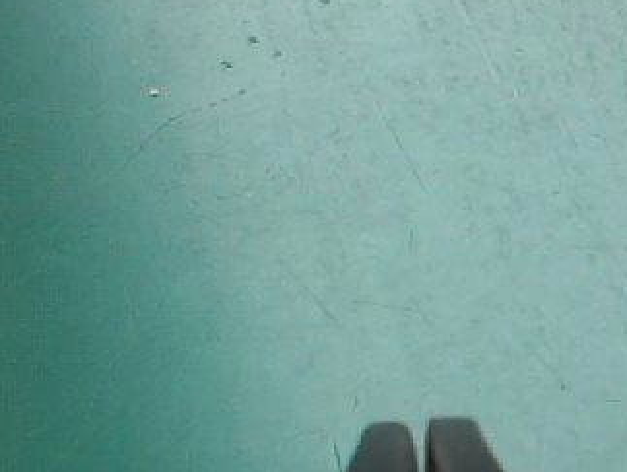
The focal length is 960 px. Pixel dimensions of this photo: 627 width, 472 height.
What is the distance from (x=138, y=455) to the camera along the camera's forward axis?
25.2 cm

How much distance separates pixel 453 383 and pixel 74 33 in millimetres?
175

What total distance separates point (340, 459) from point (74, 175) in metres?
0.121

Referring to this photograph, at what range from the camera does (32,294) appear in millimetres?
279

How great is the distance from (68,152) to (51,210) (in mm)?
21

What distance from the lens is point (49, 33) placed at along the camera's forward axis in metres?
0.332

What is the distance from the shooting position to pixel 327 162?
298 millimetres

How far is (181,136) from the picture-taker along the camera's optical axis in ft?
1.005

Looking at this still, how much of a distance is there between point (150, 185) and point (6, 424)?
0.080 meters

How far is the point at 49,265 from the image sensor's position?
28.4cm

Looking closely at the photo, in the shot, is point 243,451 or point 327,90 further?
point 327,90

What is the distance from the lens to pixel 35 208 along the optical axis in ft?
0.967

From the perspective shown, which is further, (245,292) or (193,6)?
(193,6)

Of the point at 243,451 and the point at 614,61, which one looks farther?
the point at 614,61

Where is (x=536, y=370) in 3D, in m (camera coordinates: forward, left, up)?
(0.257, -0.061, -0.037)

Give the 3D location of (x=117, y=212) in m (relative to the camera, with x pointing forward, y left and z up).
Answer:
(0.292, 0.057, 0.007)

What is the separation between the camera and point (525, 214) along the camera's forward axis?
0.284m

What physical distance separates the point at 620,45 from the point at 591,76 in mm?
18

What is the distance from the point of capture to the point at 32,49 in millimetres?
329

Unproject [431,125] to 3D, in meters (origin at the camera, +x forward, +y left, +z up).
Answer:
(0.303, -0.038, 0.035)

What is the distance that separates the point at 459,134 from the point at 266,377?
0.328 ft
